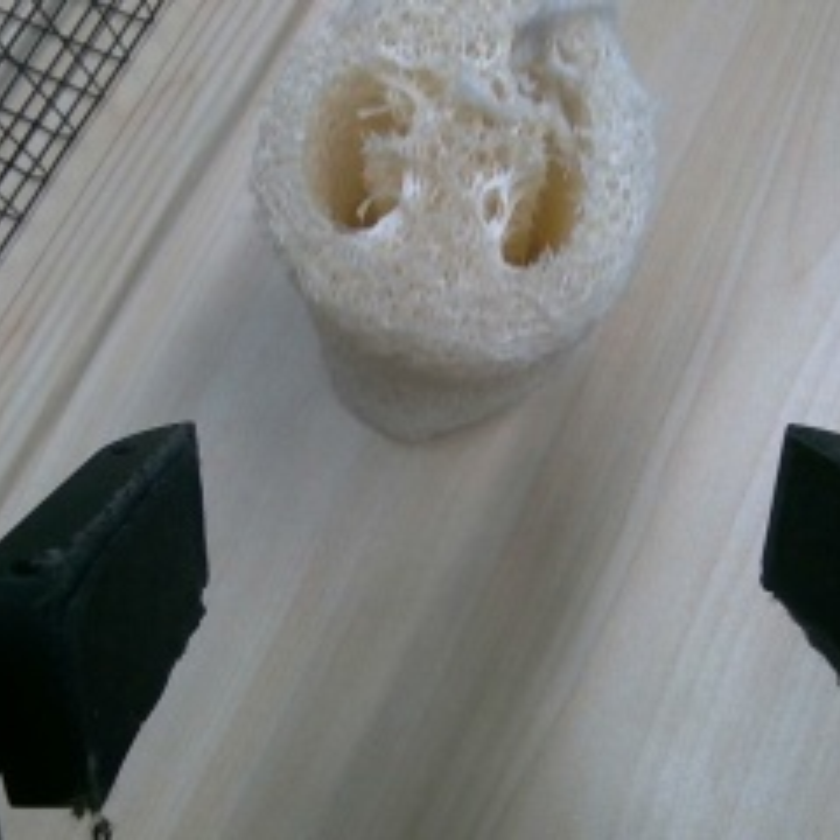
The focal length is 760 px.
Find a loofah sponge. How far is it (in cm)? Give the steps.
Location: (460, 152)
Edge pixels: (291, 263), (654, 115)
Size in pixels = sqrt((654 - 291)^2 + (263 - 115)^2) = 392 px
True size: about 5.7 cm
Distance = focal length * true size / size in pixels = 760 * 5.7 / 392 = 11.1 cm
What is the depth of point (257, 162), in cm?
11.8
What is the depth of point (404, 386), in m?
0.144
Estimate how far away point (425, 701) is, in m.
0.171
